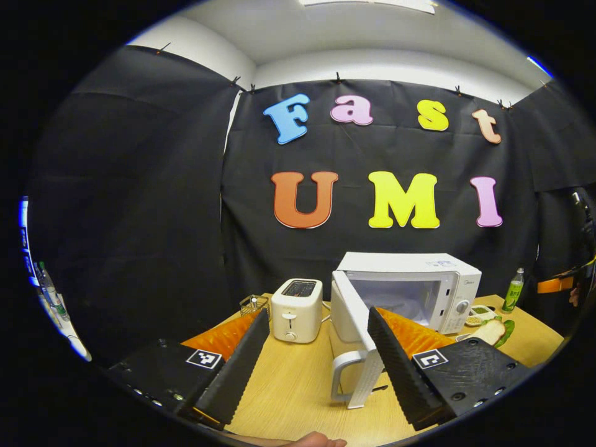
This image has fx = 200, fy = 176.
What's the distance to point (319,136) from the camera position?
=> 87.2 centimetres
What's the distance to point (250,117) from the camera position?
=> 93.1 centimetres
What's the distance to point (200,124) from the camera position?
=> 75.0 centimetres
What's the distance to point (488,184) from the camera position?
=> 61.4 centimetres
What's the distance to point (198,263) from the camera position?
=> 77.4 centimetres
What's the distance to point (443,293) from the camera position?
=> 37.4 centimetres
